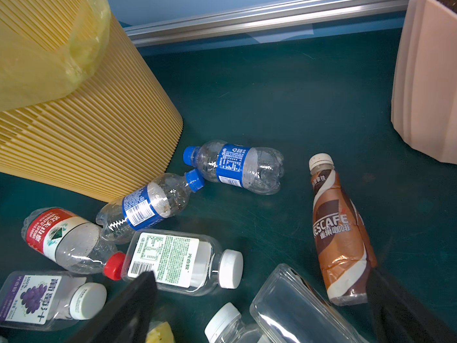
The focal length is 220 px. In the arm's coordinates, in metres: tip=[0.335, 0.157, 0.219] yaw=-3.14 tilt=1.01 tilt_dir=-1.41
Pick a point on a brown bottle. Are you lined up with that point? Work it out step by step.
Brown bottle: at (346, 254)
Spot straight below the gripper: (287, 288)
Error right in the picture ≈ 0.061 m
Error up in the picture ≈ 0.027 m
Picture right, in the arm's axes = (cos(yaw), sin(yaw)) = (cos(-3.14), sin(-3.14)) = (-1.000, -0.002)
Picture up, in the arm's axes = (-sin(yaw), cos(yaw)) = (0.002, -1.000)
Move = error right × picture right + error up × picture up = 0.061 × (-1.000, -0.002) + 0.027 × (0.002, -1.000) = (-0.061, -0.027) m
New position = tip + move = (0.335, 0.157) + (-0.061, -0.027) = (0.274, 0.130) m
Length of the move = √((-0.061)² + (-0.027)²) = 0.067 m
Lined up (within 0.02 m)? 0.067 ≥ 0.02, so no
